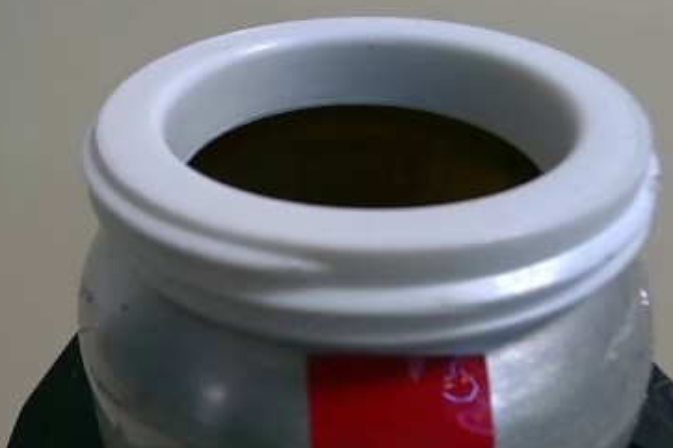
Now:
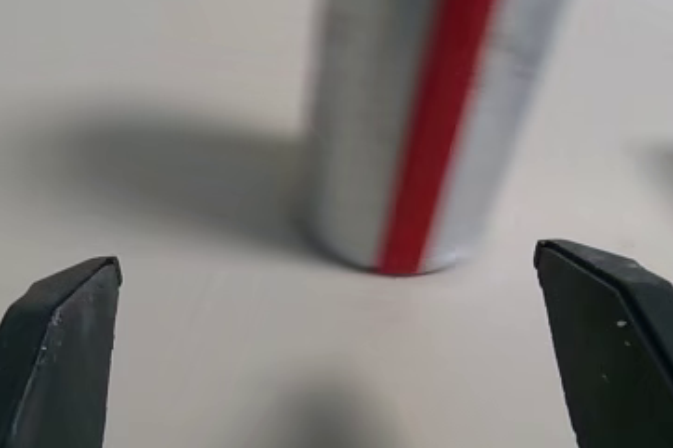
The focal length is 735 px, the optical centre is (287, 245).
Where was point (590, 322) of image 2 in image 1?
on the gripper
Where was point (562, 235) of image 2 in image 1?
out of view
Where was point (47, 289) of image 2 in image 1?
on the gripper
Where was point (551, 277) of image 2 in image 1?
out of view
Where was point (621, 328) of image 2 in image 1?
on the gripper
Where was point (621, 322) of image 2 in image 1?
on the gripper
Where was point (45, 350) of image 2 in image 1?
on the gripper
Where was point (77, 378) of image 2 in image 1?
on the gripper
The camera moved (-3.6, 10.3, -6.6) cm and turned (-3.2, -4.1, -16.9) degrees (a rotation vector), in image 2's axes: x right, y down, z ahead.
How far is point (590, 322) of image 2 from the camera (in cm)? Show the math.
Match in image 1: it moves with the camera, so can't triangulate
Depth: about 10.7 cm
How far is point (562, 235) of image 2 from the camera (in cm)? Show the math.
Match in image 1: out of view, so can't triangulate
Depth: about 20.3 cm
